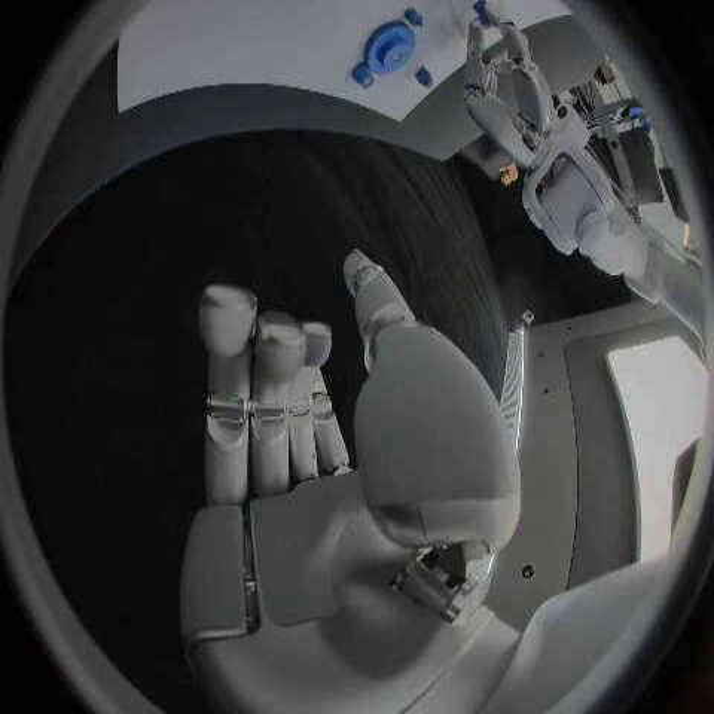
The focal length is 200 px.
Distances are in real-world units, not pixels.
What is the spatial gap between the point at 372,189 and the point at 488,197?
2159mm

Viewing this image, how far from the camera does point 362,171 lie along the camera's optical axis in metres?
0.823

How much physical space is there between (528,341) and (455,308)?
195.8cm

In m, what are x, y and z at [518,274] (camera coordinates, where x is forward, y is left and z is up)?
(2.125, -2.331, 0.913)

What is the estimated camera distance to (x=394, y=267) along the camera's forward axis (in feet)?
3.062

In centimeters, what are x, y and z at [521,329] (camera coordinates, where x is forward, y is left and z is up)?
(237.3, -257.6, 32.4)

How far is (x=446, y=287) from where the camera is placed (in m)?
1.271

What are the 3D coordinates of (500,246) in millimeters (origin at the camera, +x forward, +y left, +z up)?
(2101, -2016, 1188)

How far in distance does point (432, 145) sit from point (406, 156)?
38.06 inches

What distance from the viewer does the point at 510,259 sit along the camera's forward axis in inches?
82.61

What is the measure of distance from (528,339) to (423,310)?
2.427 m

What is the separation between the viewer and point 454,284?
1.356 m

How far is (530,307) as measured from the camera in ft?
7.210

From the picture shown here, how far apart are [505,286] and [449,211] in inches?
63.75

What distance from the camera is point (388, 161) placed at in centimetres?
96.7

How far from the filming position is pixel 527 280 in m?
2.077

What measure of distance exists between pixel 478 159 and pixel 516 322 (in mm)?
2376

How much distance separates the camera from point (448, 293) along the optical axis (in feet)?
4.207
